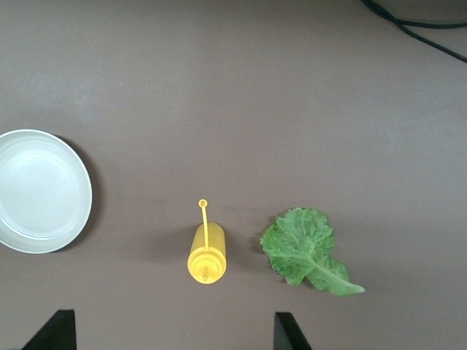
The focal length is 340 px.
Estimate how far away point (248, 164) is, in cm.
53.2
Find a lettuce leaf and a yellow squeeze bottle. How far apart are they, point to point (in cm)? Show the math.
Lettuce leaf: pixel (298, 243), depth ≈ 52.7 cm
Yellow squeeze bottle: pixel (207, 260), depth ≈ 40.3 cm
Offset in the image plane ≈ 14.4 cm
Depth offset = 52.7 - 40.3 = 12.4 cm
Distance = √(offset in the image plane² + depth offset²) = √(14.4² + 12.4²) = 19.0 cm
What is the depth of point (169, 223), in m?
0.554
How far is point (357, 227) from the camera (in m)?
0.538
